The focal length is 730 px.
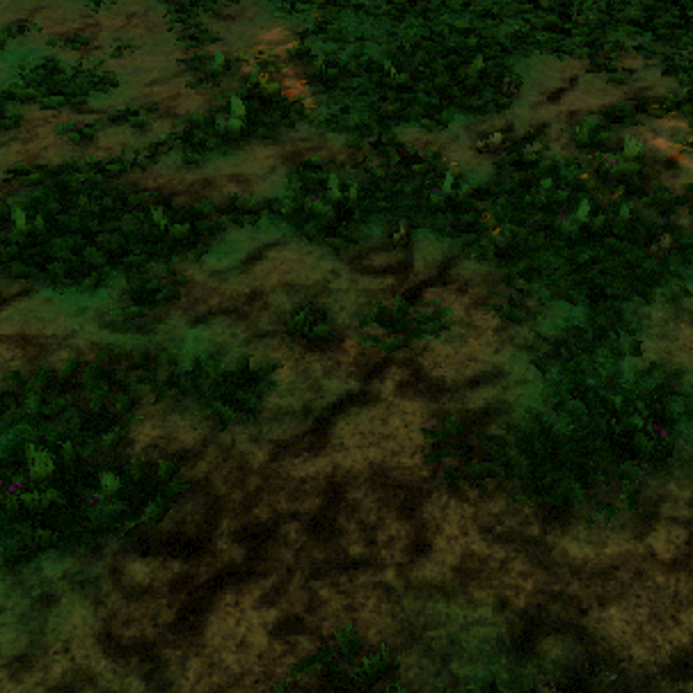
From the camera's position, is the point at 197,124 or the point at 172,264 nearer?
the point at 172,264

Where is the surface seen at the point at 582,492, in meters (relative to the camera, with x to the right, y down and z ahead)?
(1.90, 1.19, 6.13)

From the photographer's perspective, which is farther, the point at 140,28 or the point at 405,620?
the point at 140,28

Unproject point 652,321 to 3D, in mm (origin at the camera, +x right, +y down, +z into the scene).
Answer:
(3187, -275, 7879)

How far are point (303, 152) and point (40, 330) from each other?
16.9ft

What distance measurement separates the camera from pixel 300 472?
6465mm

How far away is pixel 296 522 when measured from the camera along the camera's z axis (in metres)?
6.06

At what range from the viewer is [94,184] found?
10662mm

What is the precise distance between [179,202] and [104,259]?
170 centimetres

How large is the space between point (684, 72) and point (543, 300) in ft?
25.0

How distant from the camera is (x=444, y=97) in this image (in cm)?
1251

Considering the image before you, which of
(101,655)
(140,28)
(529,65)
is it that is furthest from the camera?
(140,28)

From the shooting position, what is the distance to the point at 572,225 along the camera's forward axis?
360 inches

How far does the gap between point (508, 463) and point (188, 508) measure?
2.78 meters

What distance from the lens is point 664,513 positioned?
6069 mm

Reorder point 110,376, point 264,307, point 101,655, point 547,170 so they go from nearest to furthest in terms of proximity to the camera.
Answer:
point 101,655 → point 110,376 → point 264,307 → point 547,170

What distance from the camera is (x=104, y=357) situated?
753 centimetres

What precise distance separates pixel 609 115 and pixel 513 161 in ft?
7.69

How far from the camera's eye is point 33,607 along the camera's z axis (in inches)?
214

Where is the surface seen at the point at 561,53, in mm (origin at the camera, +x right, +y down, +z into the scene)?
(3930, -5428, 13689)

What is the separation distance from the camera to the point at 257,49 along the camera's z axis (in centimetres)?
1393

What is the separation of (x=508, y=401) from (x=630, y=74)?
28.8 ft

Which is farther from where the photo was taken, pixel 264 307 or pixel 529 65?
pixel 529 65
